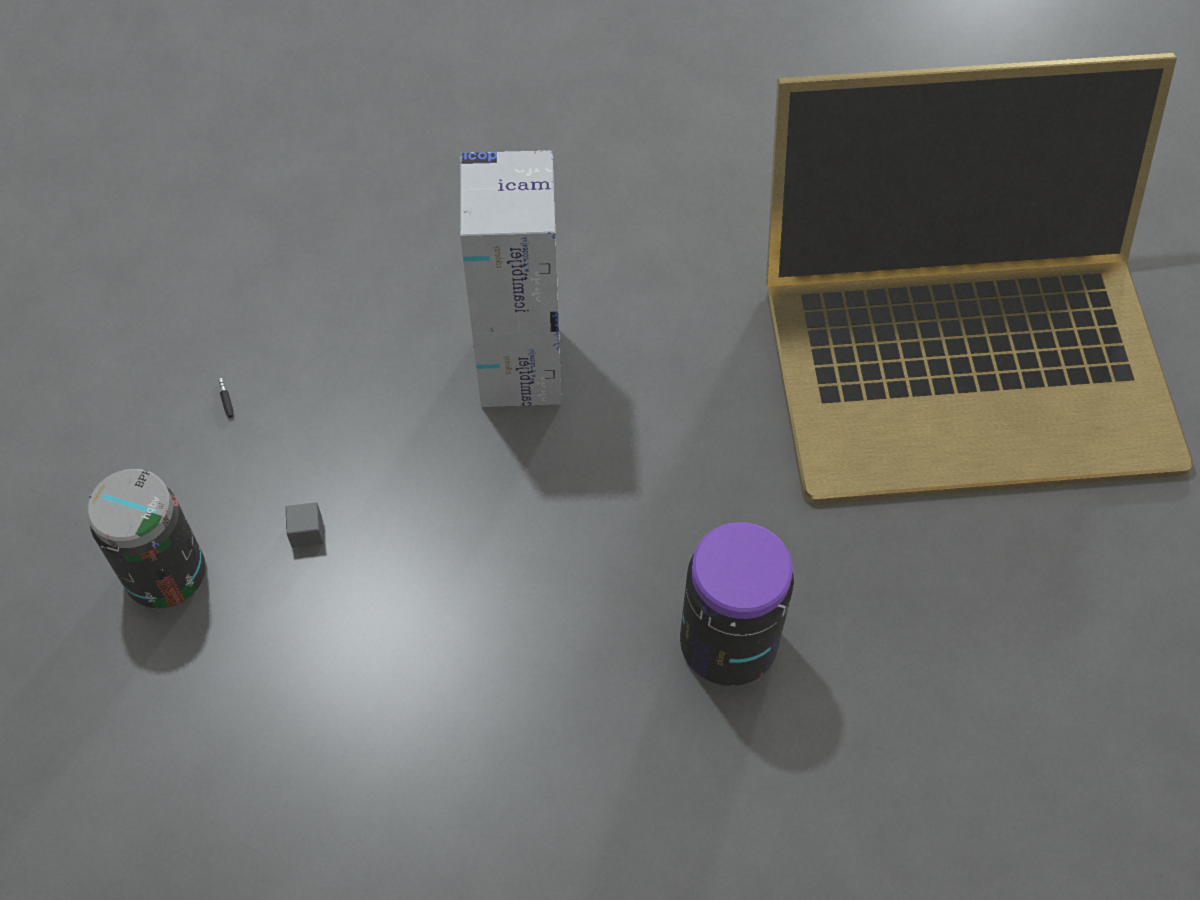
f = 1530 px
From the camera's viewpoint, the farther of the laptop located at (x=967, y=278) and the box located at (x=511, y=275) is the laptop.
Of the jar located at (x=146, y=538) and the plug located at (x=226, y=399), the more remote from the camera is the plug.
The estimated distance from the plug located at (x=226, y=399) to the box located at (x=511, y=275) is 0.30 meters.
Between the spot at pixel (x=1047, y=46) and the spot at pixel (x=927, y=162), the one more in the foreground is the spot at pixel (x=927, y=162).
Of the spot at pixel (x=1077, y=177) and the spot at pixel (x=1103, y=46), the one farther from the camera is the spot at pixel (x=1103, y=46).
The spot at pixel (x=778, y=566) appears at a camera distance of 1.05 meters.
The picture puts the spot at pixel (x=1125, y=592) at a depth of 1.19 meters.
